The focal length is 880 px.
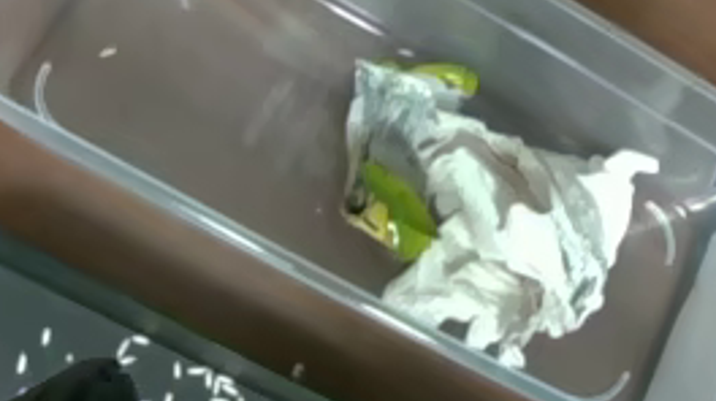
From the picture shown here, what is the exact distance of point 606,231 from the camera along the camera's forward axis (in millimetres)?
375

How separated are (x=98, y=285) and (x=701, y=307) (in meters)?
0.25

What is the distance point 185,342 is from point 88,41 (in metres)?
0.13

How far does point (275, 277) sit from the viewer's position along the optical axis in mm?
381

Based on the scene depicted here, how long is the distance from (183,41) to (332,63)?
6.3 centimetres

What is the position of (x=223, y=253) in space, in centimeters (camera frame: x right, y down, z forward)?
(-5.2, 2.0, 38.0)

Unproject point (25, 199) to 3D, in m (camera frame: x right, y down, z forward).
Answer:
(-0.126, -0.002, 0.374)

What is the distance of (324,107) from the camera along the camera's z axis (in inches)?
15.58

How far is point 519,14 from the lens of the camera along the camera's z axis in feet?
1.10

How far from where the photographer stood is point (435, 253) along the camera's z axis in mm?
374

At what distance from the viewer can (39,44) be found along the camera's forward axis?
1.264 ft

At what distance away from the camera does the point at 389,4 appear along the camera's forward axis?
383 millimetres

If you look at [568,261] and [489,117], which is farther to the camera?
[489,117]

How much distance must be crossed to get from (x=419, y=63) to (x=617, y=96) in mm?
93

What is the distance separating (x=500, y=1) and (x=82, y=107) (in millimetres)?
176

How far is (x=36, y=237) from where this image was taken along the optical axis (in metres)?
0.37

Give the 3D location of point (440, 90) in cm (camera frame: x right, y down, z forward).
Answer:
(3.7, -4.8, 38.3)

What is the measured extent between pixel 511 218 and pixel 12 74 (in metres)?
0.21

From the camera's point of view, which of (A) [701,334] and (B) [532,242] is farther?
(A) [701,334]

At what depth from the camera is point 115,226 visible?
1.234 ft

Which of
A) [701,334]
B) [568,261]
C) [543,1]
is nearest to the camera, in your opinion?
[543,1]

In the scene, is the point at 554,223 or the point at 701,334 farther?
the point at 701,334

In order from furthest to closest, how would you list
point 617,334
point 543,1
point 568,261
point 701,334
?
point 617,334, point 701,334, point 568,261, point 543,1
